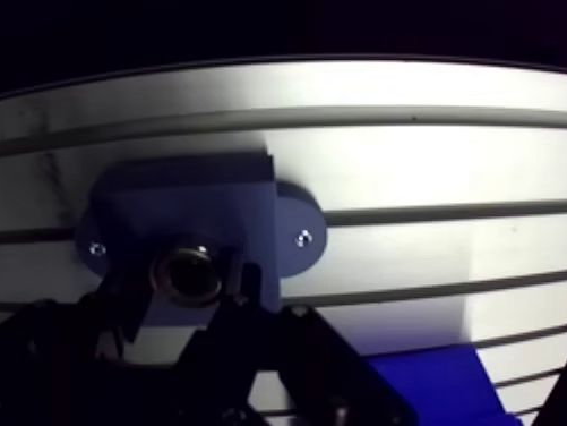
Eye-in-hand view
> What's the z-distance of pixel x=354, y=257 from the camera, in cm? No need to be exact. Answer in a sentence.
Seen from the camera, pixel x=354, y=257 lies at a depth of 22 centimetres.
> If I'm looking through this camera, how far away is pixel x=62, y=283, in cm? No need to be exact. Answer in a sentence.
The range from the camera to pixel x=62, y=283 is 22 centimetres.
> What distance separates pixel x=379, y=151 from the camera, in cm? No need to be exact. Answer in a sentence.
Along the camera's viewing axis, pixel x=379, y=151 is 19 centimetres out.
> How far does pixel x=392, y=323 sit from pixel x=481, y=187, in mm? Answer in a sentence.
Measured in 3D, the distance from pixel x=481, y=187 to pixel x=392, y=323 is 93 millimetres.
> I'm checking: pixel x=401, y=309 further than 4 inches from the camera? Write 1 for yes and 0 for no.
1
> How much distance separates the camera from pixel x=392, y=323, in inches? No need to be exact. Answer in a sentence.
Pixel x=392, y=323 sits 9 inches from the camera.
